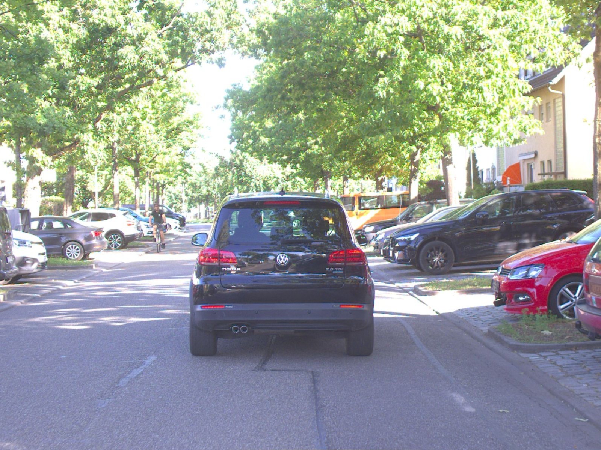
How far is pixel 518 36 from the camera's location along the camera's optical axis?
41.0m

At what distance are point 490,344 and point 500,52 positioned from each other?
76.9ft

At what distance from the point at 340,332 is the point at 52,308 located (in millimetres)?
12038

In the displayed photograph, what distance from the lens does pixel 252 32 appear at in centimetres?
5023

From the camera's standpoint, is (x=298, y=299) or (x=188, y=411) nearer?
(x=188, y=411)

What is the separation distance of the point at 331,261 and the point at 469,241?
1568 cm

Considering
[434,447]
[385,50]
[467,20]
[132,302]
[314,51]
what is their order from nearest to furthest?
[434,447], [132,302], [467,20], [385,50], [314,51]

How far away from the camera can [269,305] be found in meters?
11.8

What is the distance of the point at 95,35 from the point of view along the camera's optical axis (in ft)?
141

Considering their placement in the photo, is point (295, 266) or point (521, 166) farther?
point (521, 166)

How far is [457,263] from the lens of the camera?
2737cm

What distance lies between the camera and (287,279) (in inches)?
464

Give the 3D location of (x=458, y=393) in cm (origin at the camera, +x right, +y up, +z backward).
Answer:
(135, -143, -1097)

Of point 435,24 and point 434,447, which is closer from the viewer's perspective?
point 434,447

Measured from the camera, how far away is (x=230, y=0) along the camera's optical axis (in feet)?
134

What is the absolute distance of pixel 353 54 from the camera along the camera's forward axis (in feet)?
137

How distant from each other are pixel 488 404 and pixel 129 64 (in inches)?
1399

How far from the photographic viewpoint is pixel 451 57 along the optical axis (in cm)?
3672

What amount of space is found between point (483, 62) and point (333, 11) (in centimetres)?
897

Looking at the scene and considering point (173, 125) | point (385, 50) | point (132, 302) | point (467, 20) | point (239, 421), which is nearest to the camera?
point (239, 421)

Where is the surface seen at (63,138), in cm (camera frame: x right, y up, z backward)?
(-702, 256, -3814)

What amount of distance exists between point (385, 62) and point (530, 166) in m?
27.6

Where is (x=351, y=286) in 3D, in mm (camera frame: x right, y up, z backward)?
(474, -565, -11891)
